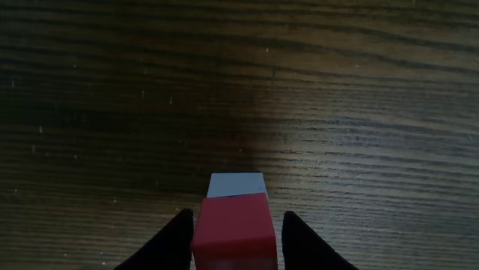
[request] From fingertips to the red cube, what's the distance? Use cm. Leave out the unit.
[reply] 2.4
